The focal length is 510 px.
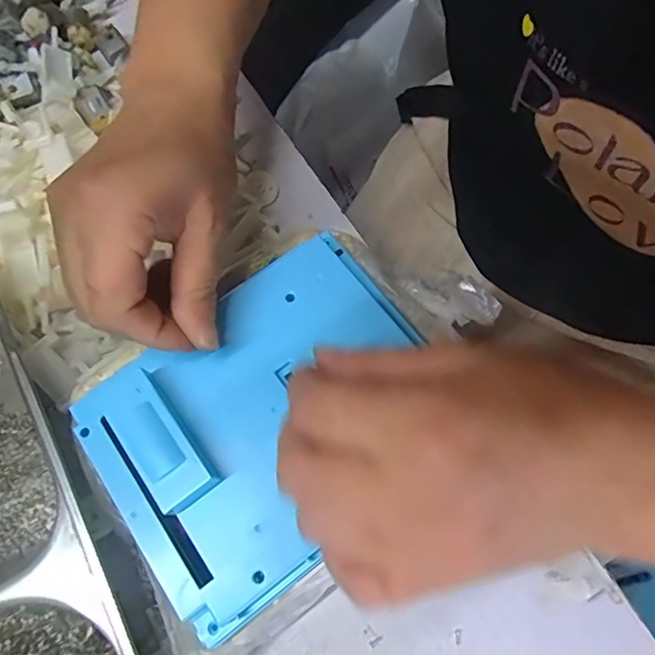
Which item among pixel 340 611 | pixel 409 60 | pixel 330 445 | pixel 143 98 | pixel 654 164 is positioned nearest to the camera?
pixel 330 445

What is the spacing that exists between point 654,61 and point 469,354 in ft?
0.371

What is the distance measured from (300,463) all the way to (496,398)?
65 mm

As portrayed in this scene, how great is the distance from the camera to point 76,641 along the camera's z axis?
0.223m

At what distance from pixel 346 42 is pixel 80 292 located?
670mm

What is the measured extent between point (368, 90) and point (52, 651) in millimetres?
718

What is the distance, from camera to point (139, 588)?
26.1 centimetres

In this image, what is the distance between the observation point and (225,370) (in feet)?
0.776

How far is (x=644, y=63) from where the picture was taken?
0.558 ft

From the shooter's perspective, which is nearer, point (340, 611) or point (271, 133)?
point (340, 611)

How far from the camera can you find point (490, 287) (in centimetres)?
37.9

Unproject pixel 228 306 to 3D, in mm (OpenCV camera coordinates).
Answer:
(-49, -10, 251)

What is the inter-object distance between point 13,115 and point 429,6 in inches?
21.26

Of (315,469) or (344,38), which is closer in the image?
(315,469)

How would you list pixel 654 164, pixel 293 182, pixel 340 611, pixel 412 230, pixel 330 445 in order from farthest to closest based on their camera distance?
pixel 412 230, pixel 293 182, pixel 340 611, pixel 654 164, pixel 330 445

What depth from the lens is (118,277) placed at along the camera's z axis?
190mm

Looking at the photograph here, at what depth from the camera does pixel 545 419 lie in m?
0.151

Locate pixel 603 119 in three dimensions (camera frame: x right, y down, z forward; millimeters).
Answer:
(100, -75, 185)

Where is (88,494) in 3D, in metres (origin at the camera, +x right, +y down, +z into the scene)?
(-0.128, 0.089, 0.270)

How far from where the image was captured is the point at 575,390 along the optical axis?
0.520ft

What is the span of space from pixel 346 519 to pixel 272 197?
0.759 ft

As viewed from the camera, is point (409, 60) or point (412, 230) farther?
point (409, 60)

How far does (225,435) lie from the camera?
8.99 inches
